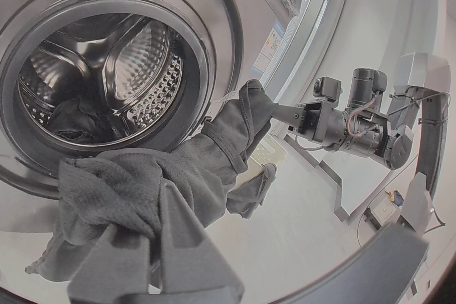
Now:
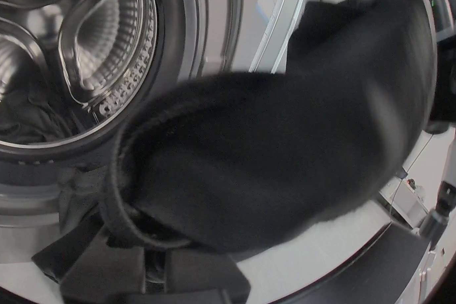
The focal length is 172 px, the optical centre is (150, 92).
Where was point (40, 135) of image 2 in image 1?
[91, 137]
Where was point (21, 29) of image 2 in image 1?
[74, 52]
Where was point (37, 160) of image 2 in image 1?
[90, 155]
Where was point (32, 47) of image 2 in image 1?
[81, 65]
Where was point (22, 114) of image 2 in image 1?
[76, 121]
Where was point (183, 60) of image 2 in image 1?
[195, 105]
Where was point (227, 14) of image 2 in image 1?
[228, 76]
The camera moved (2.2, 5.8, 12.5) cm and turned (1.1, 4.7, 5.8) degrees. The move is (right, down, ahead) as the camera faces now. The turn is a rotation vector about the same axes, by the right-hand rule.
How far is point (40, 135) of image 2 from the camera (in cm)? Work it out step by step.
Match in image 1: (91, 137)
Lens distortion: too large to triangulate
Depth by eye: about 24.5 cm
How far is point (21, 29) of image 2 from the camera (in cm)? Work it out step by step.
Match in image 1: (74, 52)
Lens distortion: too large to triangulate
Depth by eye: about 30.4 cm
